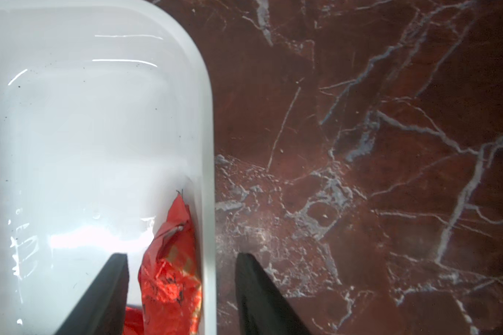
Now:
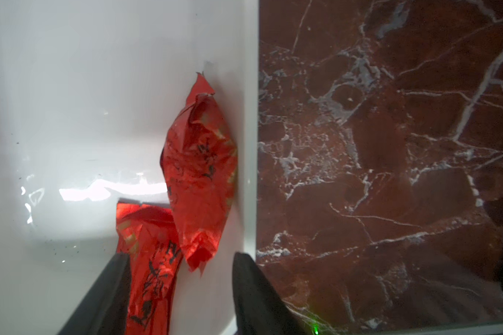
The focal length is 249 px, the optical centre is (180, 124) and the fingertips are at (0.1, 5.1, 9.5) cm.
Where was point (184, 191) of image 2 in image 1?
[157, 312]
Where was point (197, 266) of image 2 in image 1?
out of view
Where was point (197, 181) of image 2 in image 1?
[169, 304]
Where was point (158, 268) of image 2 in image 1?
out of view
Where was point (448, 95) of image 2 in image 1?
[423, 217]
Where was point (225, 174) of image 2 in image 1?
[191, 306]
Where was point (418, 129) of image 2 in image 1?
[396, 249]
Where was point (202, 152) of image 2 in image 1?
[171, 283]
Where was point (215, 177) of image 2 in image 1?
[184, 305]
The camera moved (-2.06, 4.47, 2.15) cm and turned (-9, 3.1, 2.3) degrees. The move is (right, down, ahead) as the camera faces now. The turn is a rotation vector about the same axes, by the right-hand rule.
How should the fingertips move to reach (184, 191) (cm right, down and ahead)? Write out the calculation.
Match in image 1: (157, 312)
Lens distortion: small, but non-square pixels can throw off triangulation
Depth ≈ 13.4 cm
Right of the camera ≈ 0.3 cm
Down from the camera ≈ 3.4 cm
Offset = (right, down, depth) - fingertips = (0.3, 3.4, 13.4) - (0.1, 5.1, 9.5) = (0.2, -1.7, 3.9) cm
Would the fingertips close on that exact spot? no
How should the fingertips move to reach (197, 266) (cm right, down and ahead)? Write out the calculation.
Match in image 1: out of view, so can't triangulate
Depth ≈ 12.7 cm
Right of the camera ≈ 0.9 cm
Down from the camera ≈ 6.8 cm
Offset = (right, down, depth) - fingertips = (0.9, 6.8, 12.7) - (0.1, 5.1, 9.5) = (0.8, 1.7, 3.2) cm
Would the fingertips close on that exact spot? no
